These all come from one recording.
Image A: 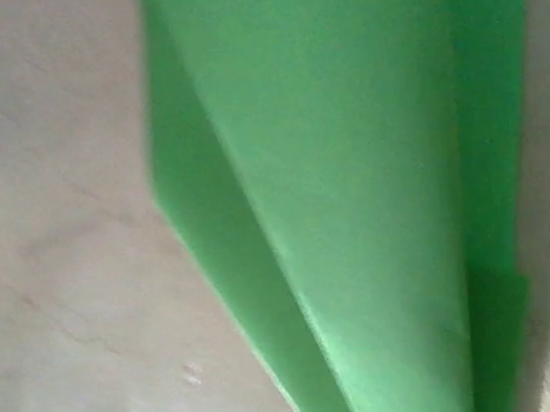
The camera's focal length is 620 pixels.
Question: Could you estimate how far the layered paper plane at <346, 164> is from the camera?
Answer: 12.8 cm

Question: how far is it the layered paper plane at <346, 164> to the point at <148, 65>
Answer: 6.5 cm

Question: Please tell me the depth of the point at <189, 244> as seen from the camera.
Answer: 16.6 cm

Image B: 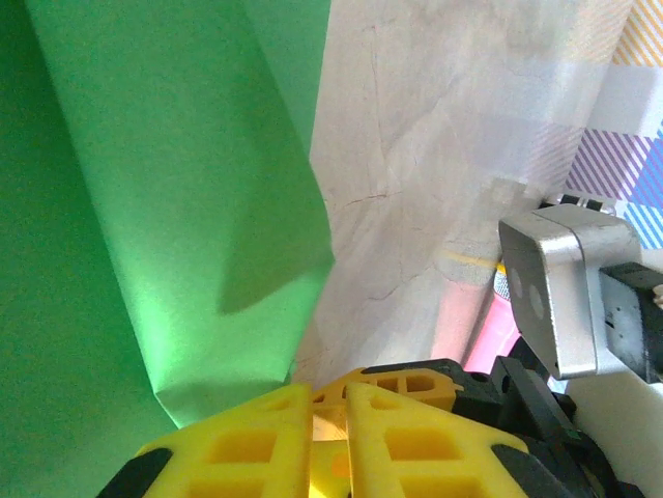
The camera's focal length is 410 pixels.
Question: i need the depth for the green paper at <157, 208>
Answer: 7.5 cm

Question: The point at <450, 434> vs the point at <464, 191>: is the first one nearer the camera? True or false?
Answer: true

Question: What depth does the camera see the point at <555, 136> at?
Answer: 37.6 cm

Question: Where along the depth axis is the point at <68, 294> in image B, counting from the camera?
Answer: 7.2 cm

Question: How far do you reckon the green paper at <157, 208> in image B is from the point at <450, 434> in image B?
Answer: 6.5 cm

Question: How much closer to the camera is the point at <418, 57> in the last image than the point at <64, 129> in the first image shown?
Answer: 5.5 cm

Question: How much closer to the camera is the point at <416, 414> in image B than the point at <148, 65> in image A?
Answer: 9.1 cm

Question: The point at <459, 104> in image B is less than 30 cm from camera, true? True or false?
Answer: true

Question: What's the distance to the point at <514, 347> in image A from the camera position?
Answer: 11.1 cm

